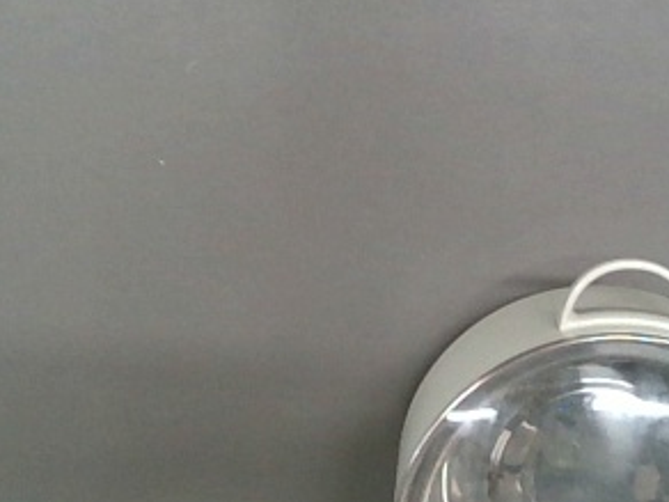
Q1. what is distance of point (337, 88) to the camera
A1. around 22.5 in

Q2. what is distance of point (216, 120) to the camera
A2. around 23.0 in

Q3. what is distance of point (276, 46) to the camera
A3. around 22.5 in

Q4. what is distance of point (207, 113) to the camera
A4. around 23.0 in

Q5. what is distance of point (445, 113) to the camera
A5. around 22.2 in

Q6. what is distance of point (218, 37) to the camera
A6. around 22.7 in

